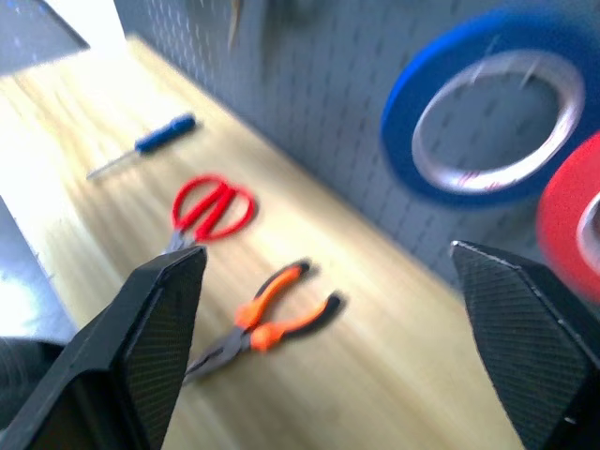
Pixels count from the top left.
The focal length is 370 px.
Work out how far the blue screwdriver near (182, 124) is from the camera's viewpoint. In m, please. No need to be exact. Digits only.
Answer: 0.48
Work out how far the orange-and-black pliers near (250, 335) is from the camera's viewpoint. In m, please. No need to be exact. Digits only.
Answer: 0.33
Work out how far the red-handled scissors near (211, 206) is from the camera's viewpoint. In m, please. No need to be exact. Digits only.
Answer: 0.42
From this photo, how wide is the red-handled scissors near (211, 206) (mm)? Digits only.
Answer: 91
